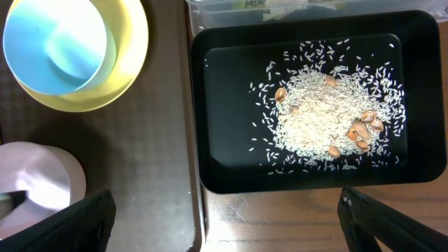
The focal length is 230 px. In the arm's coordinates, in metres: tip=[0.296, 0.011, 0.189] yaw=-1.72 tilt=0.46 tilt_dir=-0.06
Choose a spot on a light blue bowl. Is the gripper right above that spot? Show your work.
Light blue bowl: pixel (59, 49)
Spot straight below the gripper: (229, 156)
Gap right in the image ≈ -0.222 m
Gap up in the image ≈ 0.139 m
Image right, in the arm's axes = (cos(yaw), sin(yaw)) = (cos(-1.72), sin(-1.72)) = (-0.149, -0.989)
Image up, in the arm's axes = (-sin(yaw), cos(yaw)) = (0.989, -0.149)
Move = gap right × image right + gap up × image up = -0.222 × (-0.149, -0.989) + 0.139 × (0.989, -0.149) = (0.171, 0.199) m
Target = tip + move = (0.296, 0.011) + (0.171, 0.199) = (0.467, 0.210) m
Length of the move = √(0.171² + 0.199²) = 0.262 m
Lined up (within 0.02 m)? 0.262 ≥ 0.02, so no
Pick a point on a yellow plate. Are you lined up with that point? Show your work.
Yellow plate: pixel (122, 12)
Spot straight below the gripper: (229, 156)
Gap right in the image ≈ -0.135 m
Gap up in the image ≈ 0.180 m
Image right, in the arm's axes = (cos(yaw), sin(yaw)) = (cos(-1.72), sin(-1.72)) = (-0.149, -0.989)
Image up, in the arm's axes = (-sin(yaw), cos(yaw)) = (0.989, -0.149)
Move = gap right × image right + gap up × image up = -0.135 × (-0.149, -0.989) + 0.180 × (0.989, -0.149) = (0.198, 0.107) m
Target = tip + move = (0.296, 0.011) + (0.198, 0.107) = (0.494, 0.118) m
Length of the move = √(0.198² + 0.107²) = 0.225 m
Lined up (within 0.02 m)? 0.225 ≥ 0.02, so no
